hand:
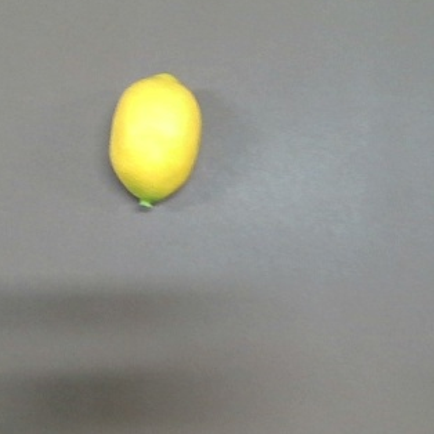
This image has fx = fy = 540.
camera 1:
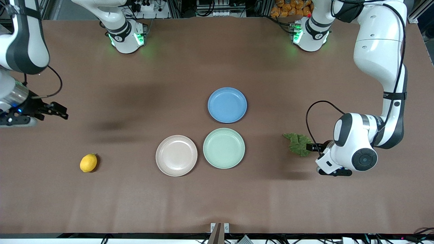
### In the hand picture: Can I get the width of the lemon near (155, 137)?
around 6.2 centimeters

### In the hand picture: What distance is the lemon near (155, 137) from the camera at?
around 34.9 centimeters

